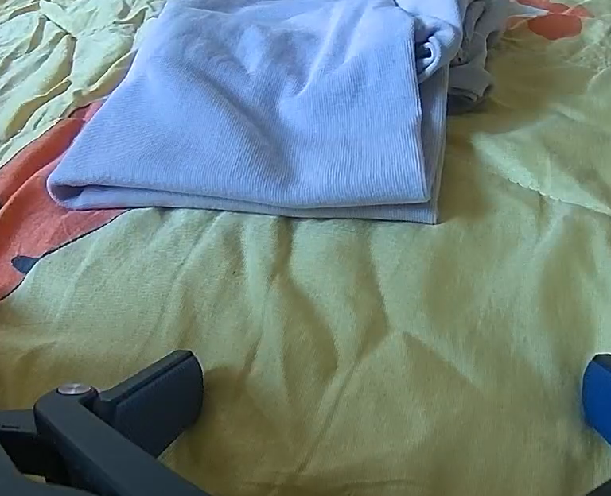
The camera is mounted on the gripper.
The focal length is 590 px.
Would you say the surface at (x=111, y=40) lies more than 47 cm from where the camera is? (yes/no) no
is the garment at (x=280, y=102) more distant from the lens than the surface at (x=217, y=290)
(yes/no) yes
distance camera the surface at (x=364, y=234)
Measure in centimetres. The depth is 19 cm.
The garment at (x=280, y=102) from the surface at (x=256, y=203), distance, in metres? ~0.05 m
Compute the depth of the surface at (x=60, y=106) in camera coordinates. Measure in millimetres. Depth: 283 mm.
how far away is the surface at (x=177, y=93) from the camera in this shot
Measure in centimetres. Estimated at 23 cm.
